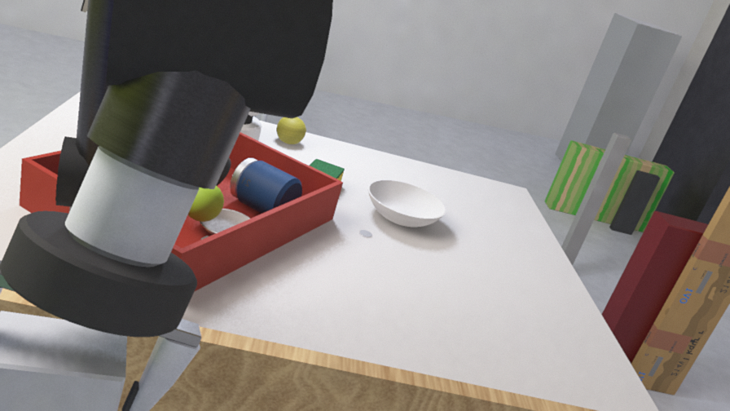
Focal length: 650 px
The jar @ (263, 185) is further than pixel (106, 388) by how much, in millimetres? Leave out the unit.
=> 792
how far between the bowl @ (406, 203) and the jar @ (263, 185)
I need it in millimetres. Leave out the unit.
=> 344
depth from camera for pixel (688, 378)
I need it in millimetres. Leave out the unit.
=> 2299
Depth of the bowl @ (406, 203) from the viewer, in millimetres? Leave out the unit.
=> 1308
So is pixel (279, 161) further from the camera than 2000 mm, would you say? Answer yes or no.
=> No.
